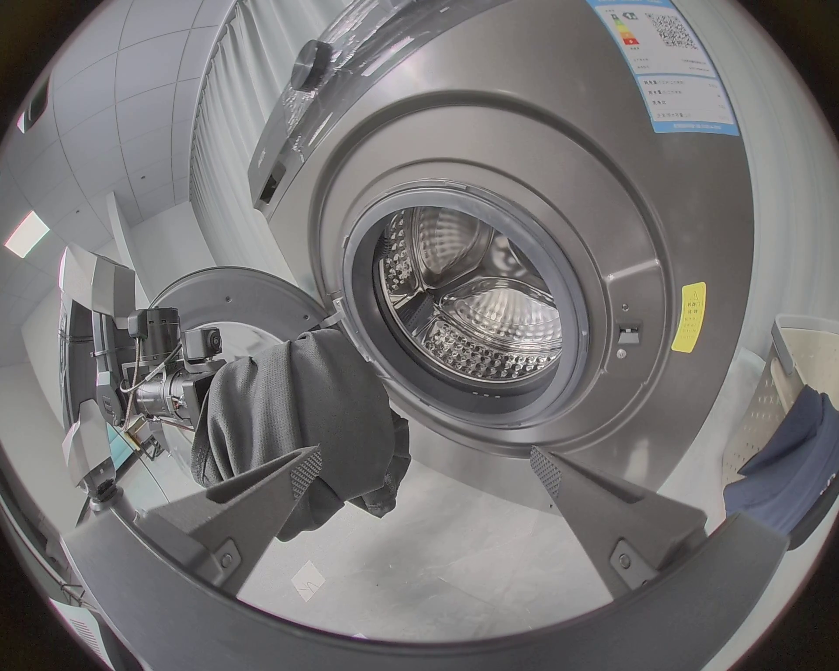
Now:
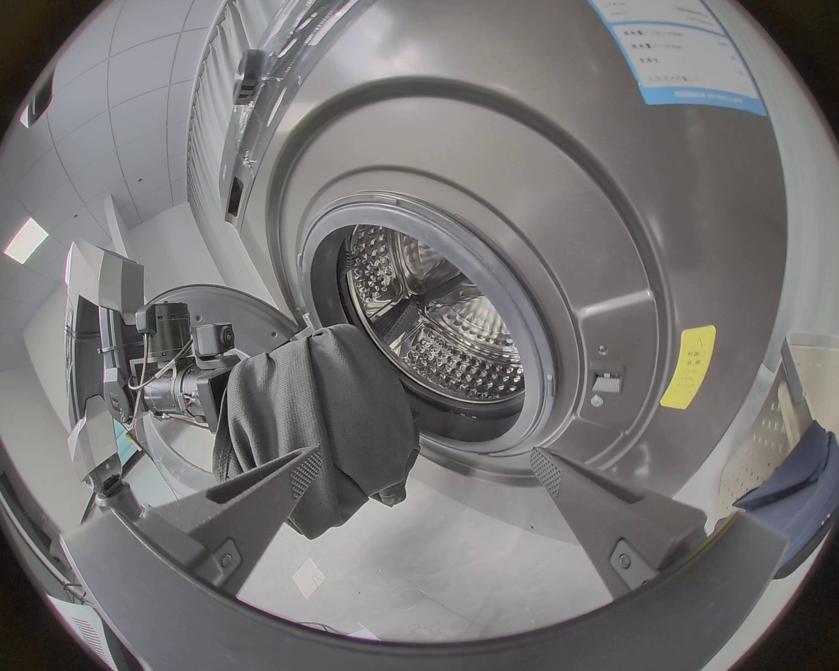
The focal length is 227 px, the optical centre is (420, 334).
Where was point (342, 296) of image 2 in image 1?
[374, 283]
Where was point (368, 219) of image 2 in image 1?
[433, 203]
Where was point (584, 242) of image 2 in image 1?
[610, 224]
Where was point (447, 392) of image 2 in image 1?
[467, 375]
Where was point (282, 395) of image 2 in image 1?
moved
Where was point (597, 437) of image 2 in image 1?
[621, 389]
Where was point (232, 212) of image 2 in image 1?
[265, 199]
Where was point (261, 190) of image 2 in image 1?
[309, 175]
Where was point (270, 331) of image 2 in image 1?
[302, 314]
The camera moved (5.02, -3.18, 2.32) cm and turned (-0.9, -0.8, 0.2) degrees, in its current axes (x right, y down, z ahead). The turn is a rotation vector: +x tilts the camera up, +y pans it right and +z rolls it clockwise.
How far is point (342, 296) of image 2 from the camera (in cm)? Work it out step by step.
In image 1: (374, 283)
Lens distortion: small
With the camera's turn undone = (374, 283) rotated by (0.9, 0.8, -0.2) degrees = (377, 280)
Shift in x = 377 − 342 = 35 px
Pixels from centre = 377 − 420 = -43 px
Depth = (focal length × move right − pixels from centre × move ahead) / shift = (227 × 5.02 − (-43) × 2.32) / 35 = (1139.54 − (-99.76)) / 35 = 1239.3 / 35 = 35.4 cm
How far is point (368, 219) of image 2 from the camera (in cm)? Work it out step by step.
In image 1: (433, 203)
Lens distortion: too large to triangulate
Estimated depth ≈ 15.0 cm
